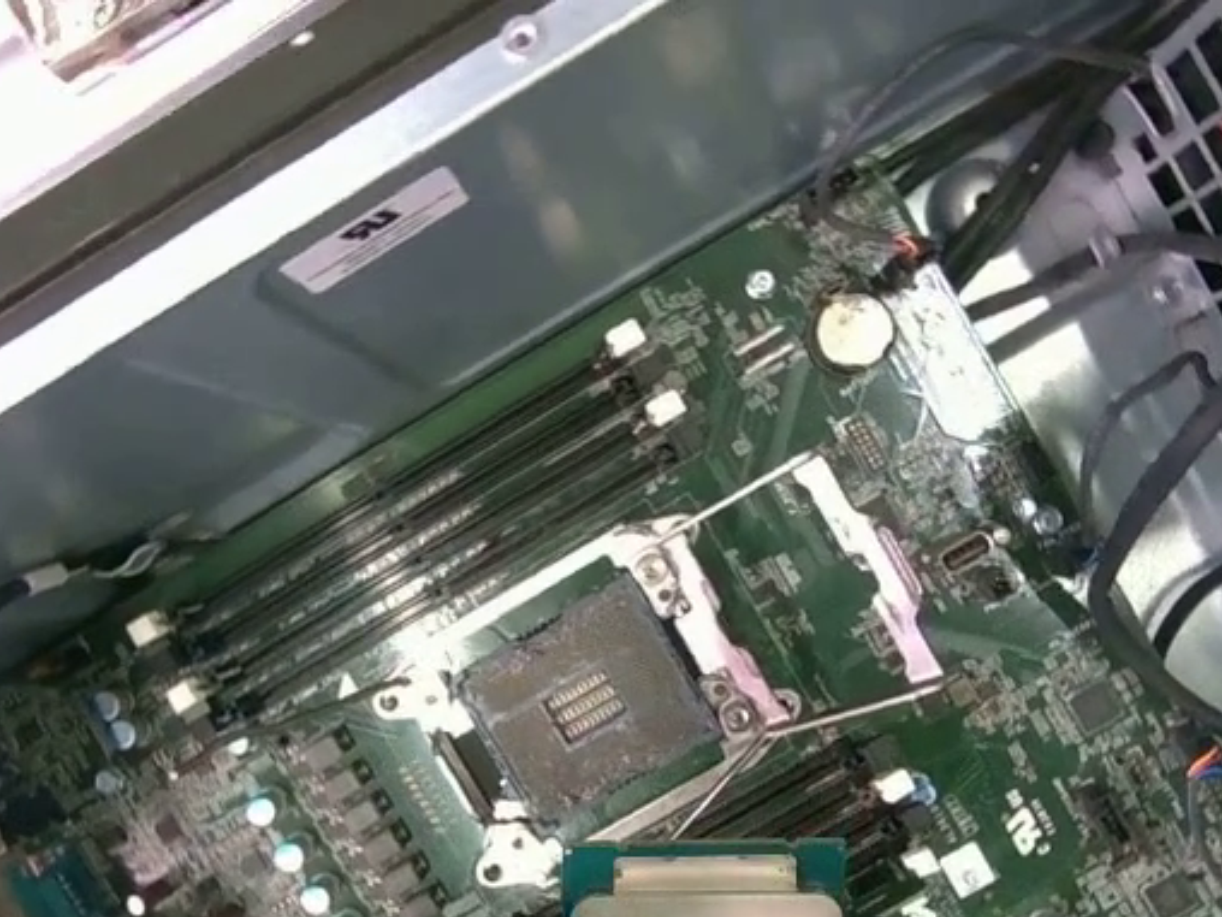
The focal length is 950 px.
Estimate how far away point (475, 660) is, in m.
0.264
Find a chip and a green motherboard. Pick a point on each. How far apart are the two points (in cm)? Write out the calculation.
Chip: at (590, 703), depth ≈ 26.3 cm
Green motherboard: at (744, 547), depth ≈ 26.4 cm
Gap across the image ≈ 6.1 cm
Depth gap = 26.4 − 26.3 = 0.1 cm
Distance = √(gap across the image² + depth gap²) = √(6.1² + 0.1²) = 6.1 cm
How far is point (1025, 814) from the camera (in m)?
0.267
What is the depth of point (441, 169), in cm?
14.2
